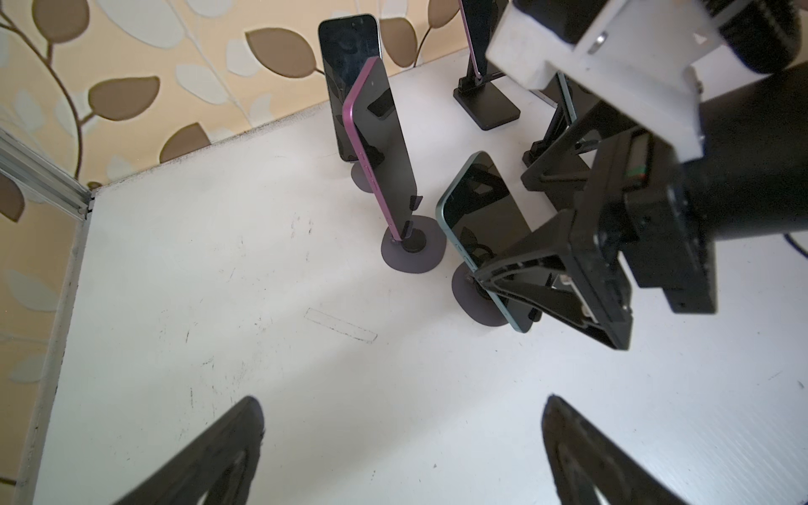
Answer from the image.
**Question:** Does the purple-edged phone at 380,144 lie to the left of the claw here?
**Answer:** yes

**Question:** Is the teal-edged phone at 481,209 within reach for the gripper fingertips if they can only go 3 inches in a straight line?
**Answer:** no

